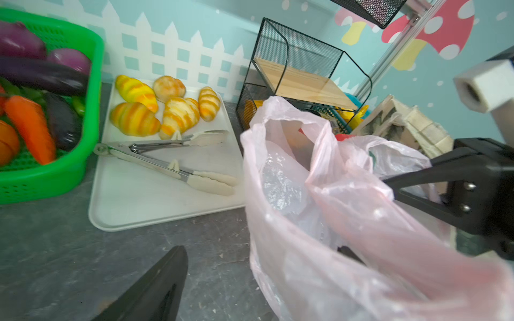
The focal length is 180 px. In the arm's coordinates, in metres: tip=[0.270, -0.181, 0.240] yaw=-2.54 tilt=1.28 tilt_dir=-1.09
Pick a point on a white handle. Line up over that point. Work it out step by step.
White handle: pixel (204, 184)
Where the gripper would land: (196, 316)
Gap right in the image: about -0.030 m (as if seen from straight overhead; perspective puts the point's pixel right of the landing spot)
Gap up in the image: about 0.177 m
Image right, in the arm's axes = (cos(yaw), sin(yaw)) = (cos(-2.54), sin(-2.54)) = (-0.824, -0.566)
Image up, in the arm's axes = (-sin(yaw), cos(yaw)) = (0.566, -0.824)
Move = gap right * image right + gap up * image up = -0.030 * (-0.824, -0.566) + 0.177 * (0.566, -0.824) = (0.125, -0.129) m
Goal = tip + move = (0.270, -0.181) + (0.125, -0.129) = (0.395, -0.310) m
Length of the move = sqrt(0.125^2 + (-0.129)^2) = 0.180 m
Lined up already (within 0.02 m)? 0.180 >= 0.02, so no
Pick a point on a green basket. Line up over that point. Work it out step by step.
Green basket: pixel (52, 176)
Where the gripper would land: (196, 316)
Gap right in the image: about -0.198 m
Gap up in the image: about 0.103 m
Image right, in the arm's axes = (cos(yaw), sin(yaw)) = (cos(-2.54), sin(-2.54)) = (-0.824, -0.566)
Image up, in the arm's axes = (-sin(yaw), cos(yaw)) = (0.566, -0.824)
Move = gap right * image right + gap up * image up = -0.198 * (-0.824, -0.566) + 0.103 * (0.566, -0.824) = (0.221, 0.027) m
Goal = tip + move = (0.270, -0.181) + (0.221, 0.027) = (0.491, -0.154) m
Length of the move = sqrt(0.221^2 + 0.027^2) = 0.223 m
Lined up already (within 0.02 m)? 0.223 >= 0.02, so no
